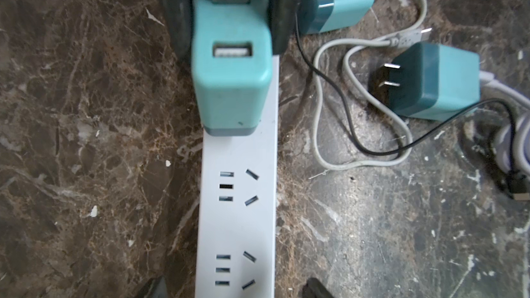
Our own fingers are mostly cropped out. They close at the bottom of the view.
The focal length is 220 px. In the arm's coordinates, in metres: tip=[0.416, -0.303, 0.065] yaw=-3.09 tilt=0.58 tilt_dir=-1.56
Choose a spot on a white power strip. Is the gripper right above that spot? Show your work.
White power strip: pixel (238, 214)
Where the gripper would land: (232, 271)
Offset right in the image ≈ 0.002 m
Offset up in the image ≈ 0.029 m
Image right, in the arm's axes = (cos(yaw), sin(yaw)) = (cos(-3.09), sin(-3.09)) = (-0.999, -0.052)
Image up, in the arm's axes = (-sin(yaw), cos(yaw)) = (0.052, -0.999)
Move = offset right * image right + offset up * image up = 0.002 * (-0.999, -0.052) + 0.029 * (0.052, -0.999) = (0.000, -0.029) m
Goal = tip + move = (0.416, -0.303) + (0.000, -0.029) = (0.416, -0.332) m
Length of the move = sqrt(0.000^2 + (-0.029)^2) = 0.029 m
Lined up (within 0.02 m)? 0.029 >= 0.02, so no
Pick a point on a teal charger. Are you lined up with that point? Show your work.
Teal charger: pixel (231, 85)
Where the gripper would land: (232, 271)
Offset right in the image ≈ -0.002 m
Offset up in the image ≈ 0.070 m
Image right, in the arm's axes = (cos(yaw), sin(yaw)) = (cos(-3.09), sin(-3.09)) = (-0.999, -0.052)
Image up, in the arm's axes = (-sin(yaw), cos(yaw)) = (0.052, -0.999)
Move = offset right * image right + offset up * image up = -0.002 * (-0.999, -0.052) + 0.070 * (0.052, -0.999) = (0.006, -0.070) m
Goal = tip + move = (0.416, -0.303) + (0.006, -0.070) = (0.422, -0.373) m
Length of the move = sqrt(0.006^2 + (-0.070)^2) = 0.070 m
Lined up (within 0.02 m)? 0.070 >= 0.02, so no
